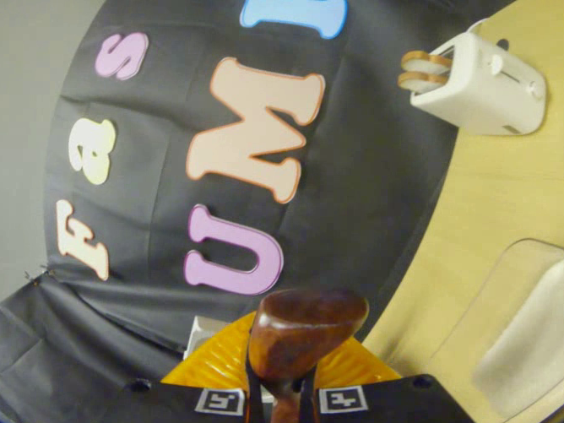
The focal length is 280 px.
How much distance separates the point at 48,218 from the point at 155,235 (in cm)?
63.6

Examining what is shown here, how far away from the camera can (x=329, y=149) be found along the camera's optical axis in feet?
2.123

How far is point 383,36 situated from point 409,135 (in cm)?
30.9

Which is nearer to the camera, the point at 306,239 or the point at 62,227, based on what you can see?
the point at 306,239

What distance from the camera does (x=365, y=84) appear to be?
0.584 meters

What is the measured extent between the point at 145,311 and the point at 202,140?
70.8 cm

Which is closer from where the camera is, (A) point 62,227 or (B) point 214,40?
(B) point 214,40

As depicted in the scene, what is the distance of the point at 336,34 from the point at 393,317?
83.3cm

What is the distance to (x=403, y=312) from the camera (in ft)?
1.816

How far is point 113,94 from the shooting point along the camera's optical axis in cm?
70.5

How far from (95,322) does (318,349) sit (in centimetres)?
109.7

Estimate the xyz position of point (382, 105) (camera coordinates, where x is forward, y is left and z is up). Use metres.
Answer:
(0.590, -0.252, 0.297)

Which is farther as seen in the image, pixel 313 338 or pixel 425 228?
pixel 425 228

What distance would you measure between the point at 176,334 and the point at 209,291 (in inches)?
9.99

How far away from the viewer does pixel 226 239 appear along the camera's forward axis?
2.404 ft

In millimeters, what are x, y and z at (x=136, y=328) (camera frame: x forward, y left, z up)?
(815, 539, -502)

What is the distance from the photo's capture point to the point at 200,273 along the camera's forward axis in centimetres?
77.8

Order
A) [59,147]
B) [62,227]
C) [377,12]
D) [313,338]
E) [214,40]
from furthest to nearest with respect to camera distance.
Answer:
[62,227]
[59,147]
[214,40]
[377,12]
[313,338]

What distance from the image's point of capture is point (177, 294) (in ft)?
2.660

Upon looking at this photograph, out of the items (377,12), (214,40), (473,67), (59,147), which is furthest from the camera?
(59,147)

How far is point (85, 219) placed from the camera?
2.670ft

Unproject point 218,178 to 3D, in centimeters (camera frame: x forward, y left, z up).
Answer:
(70.1, 16.9, 9.9)

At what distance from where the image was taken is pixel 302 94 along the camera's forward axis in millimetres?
620
